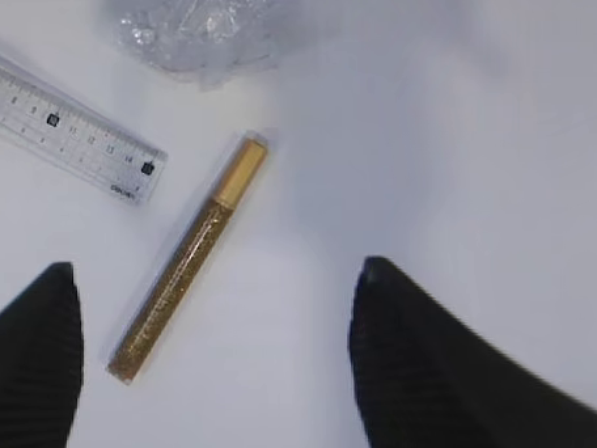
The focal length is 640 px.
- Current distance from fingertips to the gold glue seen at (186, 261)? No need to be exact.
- 18 cm
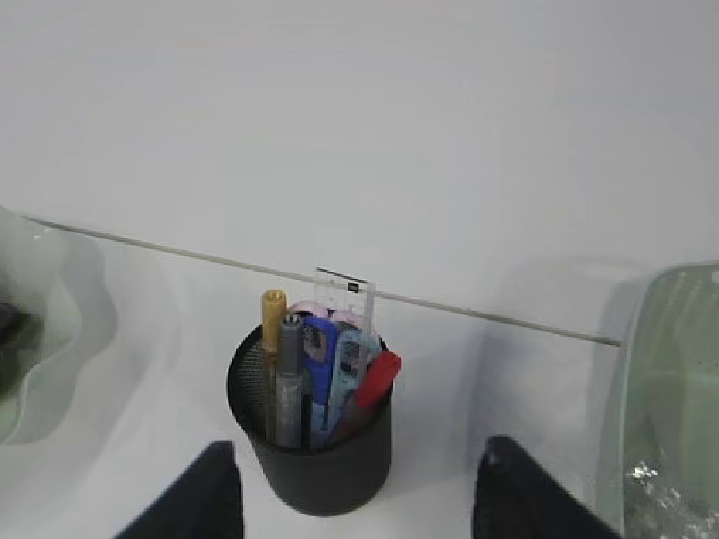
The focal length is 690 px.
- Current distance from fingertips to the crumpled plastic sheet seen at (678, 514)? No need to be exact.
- 29 cm
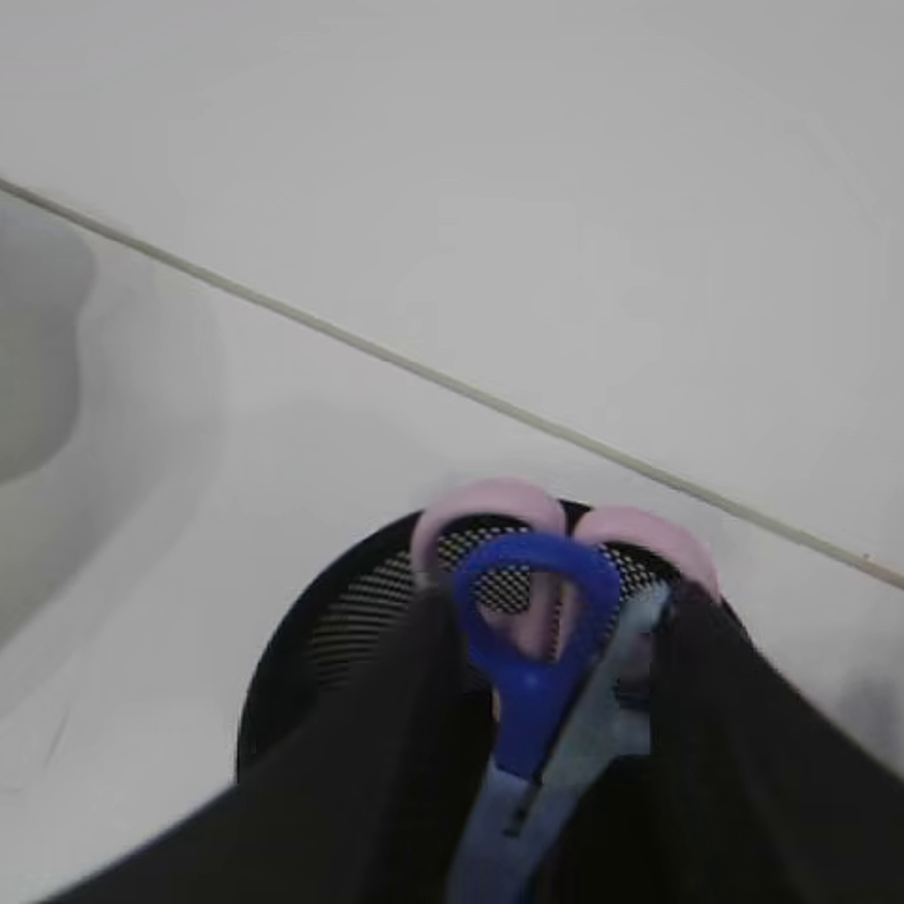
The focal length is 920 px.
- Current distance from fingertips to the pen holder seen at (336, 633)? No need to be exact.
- 5 cm
